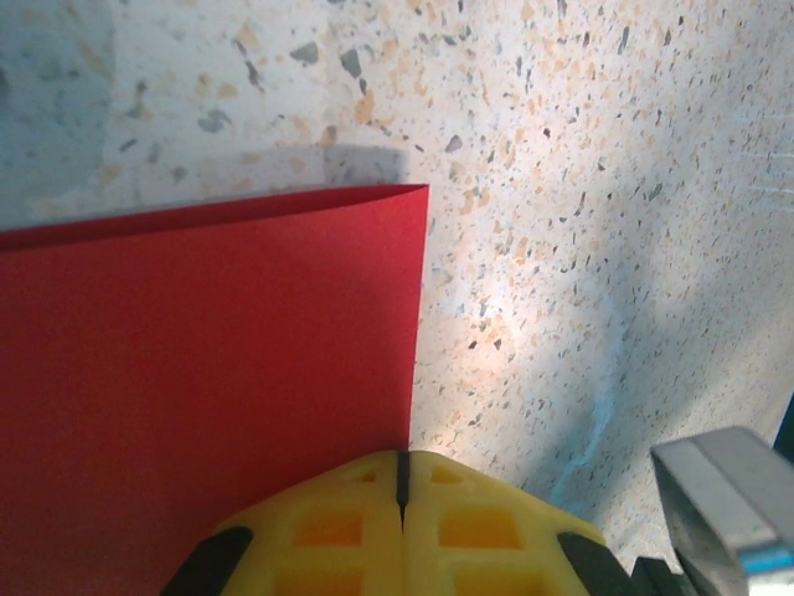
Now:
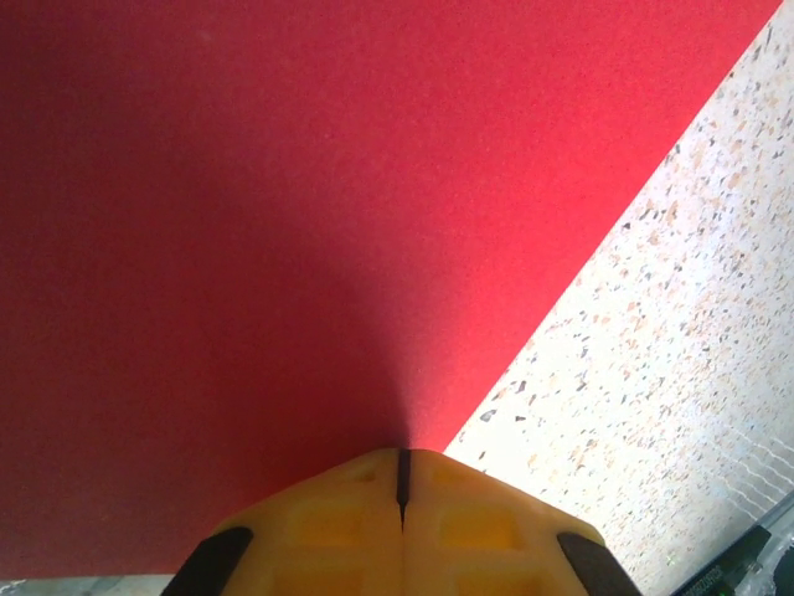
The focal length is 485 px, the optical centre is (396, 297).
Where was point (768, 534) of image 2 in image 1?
out of view
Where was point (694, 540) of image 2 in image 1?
out of view
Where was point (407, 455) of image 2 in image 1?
on the gripper
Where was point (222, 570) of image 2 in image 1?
on the gripper
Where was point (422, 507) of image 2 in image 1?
on the gripper
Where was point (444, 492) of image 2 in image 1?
on the gripper
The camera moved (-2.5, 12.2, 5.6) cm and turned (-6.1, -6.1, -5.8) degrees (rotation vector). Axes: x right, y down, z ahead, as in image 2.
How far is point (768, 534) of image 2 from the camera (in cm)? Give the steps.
Same point in image 1: out of view, so can't triangulate
Depth: about 39.0 cm
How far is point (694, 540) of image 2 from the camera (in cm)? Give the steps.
Same point in image 1: out of view, so can't triangulate
Depth: about 28.0 cm
